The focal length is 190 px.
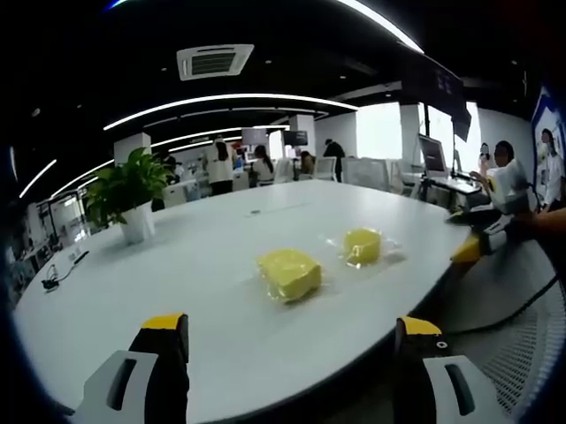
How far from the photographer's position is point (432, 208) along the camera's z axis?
2.079ft

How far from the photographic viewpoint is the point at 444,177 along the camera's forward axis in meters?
0.778

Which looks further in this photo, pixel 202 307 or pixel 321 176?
pixel 321 176

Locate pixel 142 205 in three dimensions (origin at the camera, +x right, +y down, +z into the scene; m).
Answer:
(-0.512, -0.090, 0.485)

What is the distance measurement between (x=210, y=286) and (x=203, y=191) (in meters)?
3.133

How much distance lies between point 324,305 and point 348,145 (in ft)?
19.782

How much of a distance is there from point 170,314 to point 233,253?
0.681 feet

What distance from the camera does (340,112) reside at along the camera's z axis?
5073mm

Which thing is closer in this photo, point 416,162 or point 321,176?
point 321,176

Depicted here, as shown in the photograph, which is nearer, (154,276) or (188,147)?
(154,276)

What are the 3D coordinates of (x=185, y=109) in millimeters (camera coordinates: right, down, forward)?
(-2762, -3156, 3453)

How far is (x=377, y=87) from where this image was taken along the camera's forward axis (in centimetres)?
298.8

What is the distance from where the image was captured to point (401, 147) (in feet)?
12.933

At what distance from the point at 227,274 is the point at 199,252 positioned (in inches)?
5.62

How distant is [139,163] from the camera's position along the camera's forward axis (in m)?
0.443

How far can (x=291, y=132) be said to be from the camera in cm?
348.8

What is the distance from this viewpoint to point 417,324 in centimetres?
7.8
